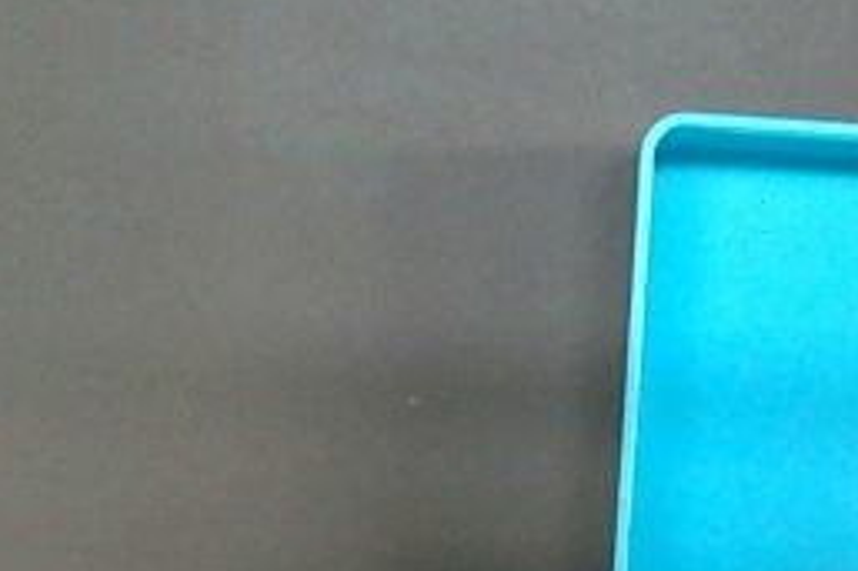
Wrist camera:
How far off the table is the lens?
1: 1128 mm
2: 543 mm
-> 2
